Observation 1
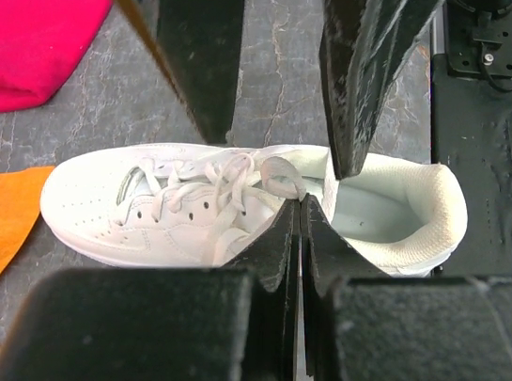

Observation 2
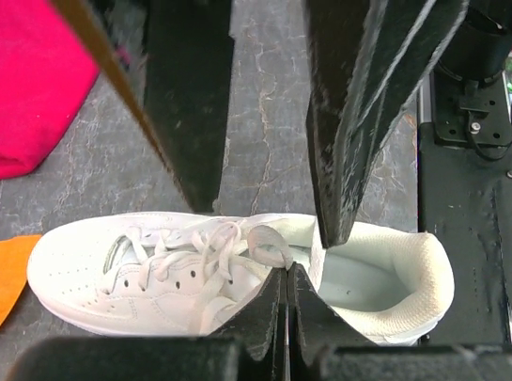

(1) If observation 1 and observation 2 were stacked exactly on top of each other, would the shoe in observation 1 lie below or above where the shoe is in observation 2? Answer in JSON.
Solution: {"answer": "above"}
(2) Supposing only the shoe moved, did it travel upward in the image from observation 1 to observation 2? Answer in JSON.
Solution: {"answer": "no"}
